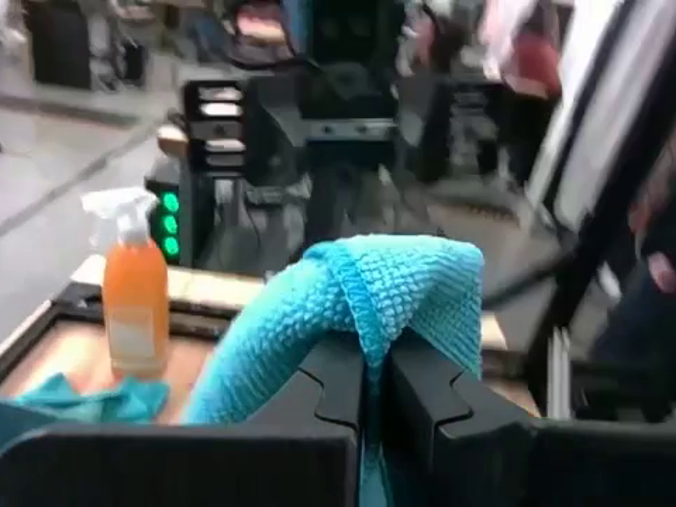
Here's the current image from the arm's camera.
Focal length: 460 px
Q1. What distance is the spot at pixel (x=435, y=373) from the camera at in inches?
A1. ~2.9 inches.

Q2. Along the viewing direction, how far away is the spot at pixel (x=120, y=197) in inches?
A2. ~20.0 inches.

Q3. the spot at pixel (x=37, y=182) or the cloth at pixel (x=354, y=302) nearer to camera
A3. The cloth at pixel (x=354, y=302).

